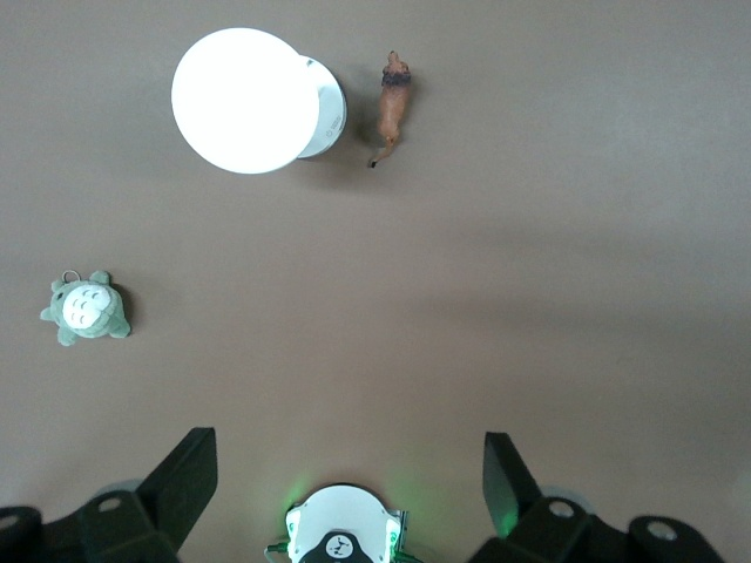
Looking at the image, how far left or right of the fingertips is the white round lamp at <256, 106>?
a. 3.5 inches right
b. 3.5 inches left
b

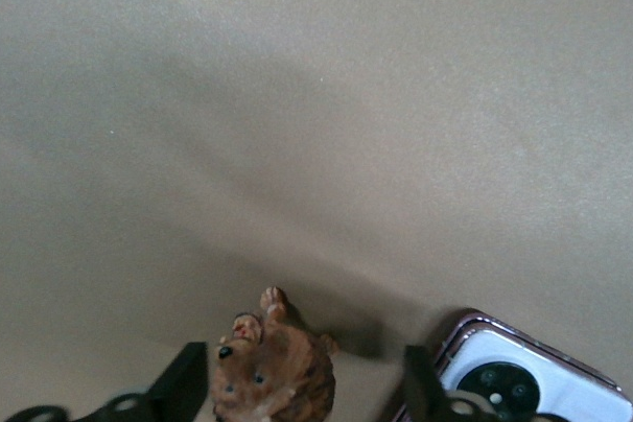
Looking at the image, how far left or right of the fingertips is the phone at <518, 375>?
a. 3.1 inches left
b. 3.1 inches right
b

